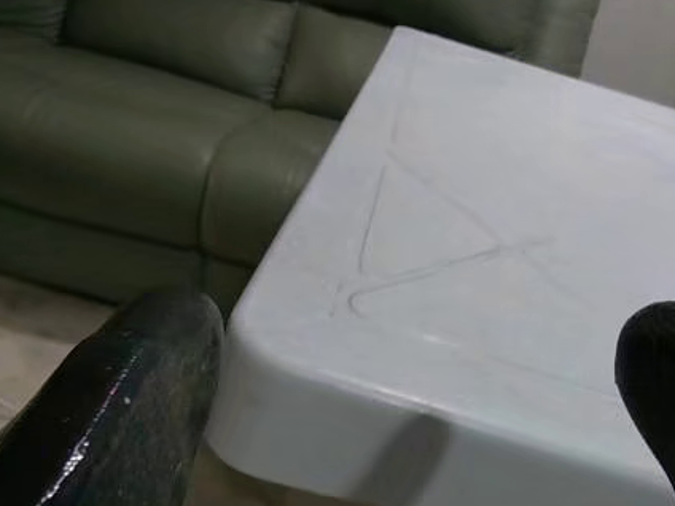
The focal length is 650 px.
Give me the range from the camera to the point at (542, 291). Reply in plain English.

The depth is 0.275 m.

I need the actual distance from the point at (516, 264) to the point at (572, 454), not the on-screen one. Reply in plain English.

Close to 0.123 m.

How far is the point at (516, 264) from me, looking through this camera? Reply in plain English.

I'd estimate 0.294 m.

Tell me the distance between the point at (142, 424) and the point at (81, 479). Reply in plain English.

Looks like 0.011 m.

Which one is farther, camera-wise: the point at (572, 454) or the point at (142, 424)? Reply in plain English.

The point at (572, 454), it's more distant.

Which is further into the scene, the point at (347, 379) or the point at (354, 183)? Reply in plain English.

The point at (354, 183) is further away.

